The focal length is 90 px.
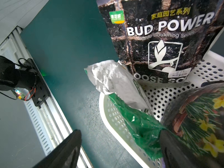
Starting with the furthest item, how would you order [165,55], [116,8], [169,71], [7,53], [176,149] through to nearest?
[7,53] → [169,71] → [165,55] → [116,8] → [176,149]

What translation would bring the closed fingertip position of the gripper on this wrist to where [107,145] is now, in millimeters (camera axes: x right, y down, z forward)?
(-22, 126, 197)

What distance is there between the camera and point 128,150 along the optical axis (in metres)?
0.187

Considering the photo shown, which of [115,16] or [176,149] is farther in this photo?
[115,16]

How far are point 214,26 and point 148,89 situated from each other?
18.0 cm

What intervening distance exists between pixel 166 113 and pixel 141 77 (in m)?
0.103

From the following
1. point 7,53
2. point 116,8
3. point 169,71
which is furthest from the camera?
point 7,53

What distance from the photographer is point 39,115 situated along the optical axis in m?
0.385

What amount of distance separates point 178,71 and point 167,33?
8.4 cm

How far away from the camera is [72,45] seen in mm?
395

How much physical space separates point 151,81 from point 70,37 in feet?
1.215

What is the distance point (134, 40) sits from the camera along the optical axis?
0.496ft

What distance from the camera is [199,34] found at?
12.4 centimetres

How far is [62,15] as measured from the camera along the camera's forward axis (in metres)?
0.441

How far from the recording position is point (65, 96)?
1.201 ft

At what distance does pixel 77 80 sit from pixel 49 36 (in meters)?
0.252

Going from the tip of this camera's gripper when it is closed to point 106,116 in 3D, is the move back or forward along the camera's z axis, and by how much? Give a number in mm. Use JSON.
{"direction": "forward", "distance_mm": 118}

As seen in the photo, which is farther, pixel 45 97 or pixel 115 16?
pixel 45 97

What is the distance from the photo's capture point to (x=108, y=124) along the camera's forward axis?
0.207m

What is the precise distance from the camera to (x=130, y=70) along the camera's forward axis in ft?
0.717

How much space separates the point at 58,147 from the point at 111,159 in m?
0.270

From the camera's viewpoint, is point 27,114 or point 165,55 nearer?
point 165,55

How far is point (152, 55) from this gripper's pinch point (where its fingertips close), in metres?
0.137

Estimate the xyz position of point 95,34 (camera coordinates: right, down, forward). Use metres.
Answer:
(-0.061, -0.178, 0.368)

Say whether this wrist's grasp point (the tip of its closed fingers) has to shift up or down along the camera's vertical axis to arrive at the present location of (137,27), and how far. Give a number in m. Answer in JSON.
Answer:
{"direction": "up", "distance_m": 0.125}

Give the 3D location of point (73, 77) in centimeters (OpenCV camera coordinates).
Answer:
(-14.3, -2.4, 36.8)

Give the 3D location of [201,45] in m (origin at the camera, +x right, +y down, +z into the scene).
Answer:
(0.142, -0.057, 0.138)
